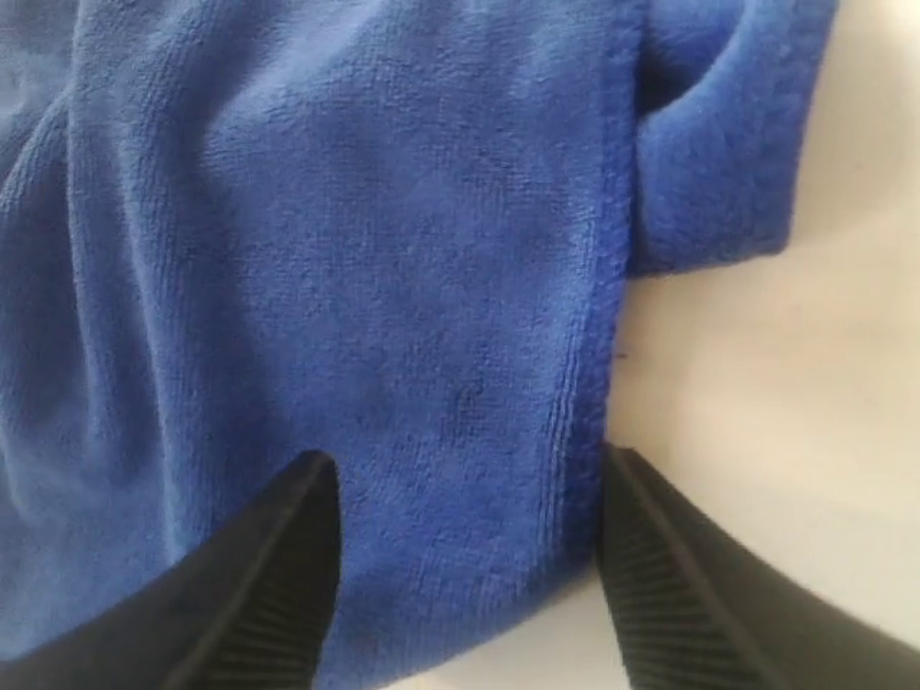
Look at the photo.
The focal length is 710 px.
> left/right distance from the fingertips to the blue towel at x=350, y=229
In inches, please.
0.8 in to the left
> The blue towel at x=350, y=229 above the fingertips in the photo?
yes
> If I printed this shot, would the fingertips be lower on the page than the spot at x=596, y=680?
no
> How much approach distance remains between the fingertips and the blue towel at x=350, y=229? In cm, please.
about 2.7 cm
